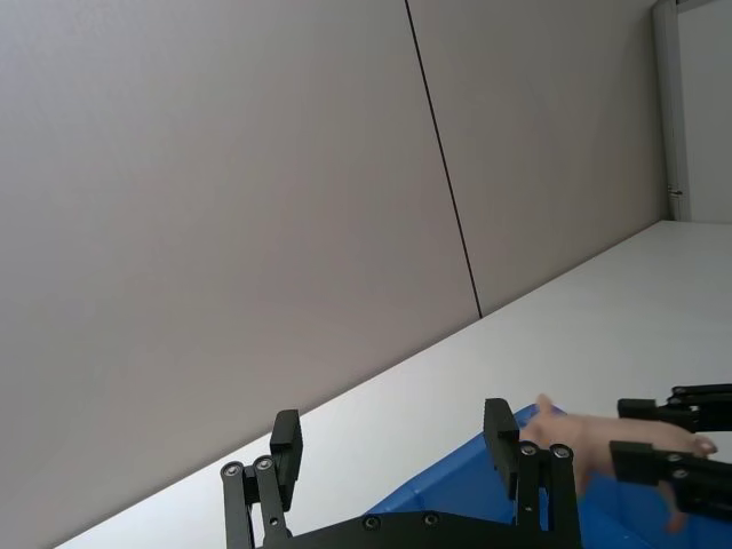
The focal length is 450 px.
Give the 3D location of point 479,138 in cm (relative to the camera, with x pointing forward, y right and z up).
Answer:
(60.7, 15.1, 17.4)

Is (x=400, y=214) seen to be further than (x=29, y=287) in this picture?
Yes

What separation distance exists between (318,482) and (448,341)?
269mm

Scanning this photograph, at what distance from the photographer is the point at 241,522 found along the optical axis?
14.0 centimetres

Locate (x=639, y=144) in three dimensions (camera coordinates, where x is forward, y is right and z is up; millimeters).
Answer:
(738, 449, 203)

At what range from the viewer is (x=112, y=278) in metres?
0.429

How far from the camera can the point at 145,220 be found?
17.22 inches

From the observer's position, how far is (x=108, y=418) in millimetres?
444

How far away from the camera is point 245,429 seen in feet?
1.691

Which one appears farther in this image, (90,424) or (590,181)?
(590,181)

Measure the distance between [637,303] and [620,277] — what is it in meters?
0.088

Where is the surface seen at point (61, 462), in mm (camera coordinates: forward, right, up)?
(430, -295, -188)

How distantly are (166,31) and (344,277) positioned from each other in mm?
313

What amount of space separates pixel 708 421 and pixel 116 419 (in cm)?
48.5

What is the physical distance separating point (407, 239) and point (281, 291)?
0.175m

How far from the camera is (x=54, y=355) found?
414 millimetres

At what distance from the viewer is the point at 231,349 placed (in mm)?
494

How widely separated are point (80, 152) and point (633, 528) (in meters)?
0.529

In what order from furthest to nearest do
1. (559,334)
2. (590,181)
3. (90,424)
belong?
(590,181)
(559,334)
(90,424)

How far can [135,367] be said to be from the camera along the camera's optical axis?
1.473 ft

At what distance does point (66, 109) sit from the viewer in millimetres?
399

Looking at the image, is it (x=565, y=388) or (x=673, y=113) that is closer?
(x=565, y=388)

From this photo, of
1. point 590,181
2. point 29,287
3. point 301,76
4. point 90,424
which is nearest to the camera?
point 29,287
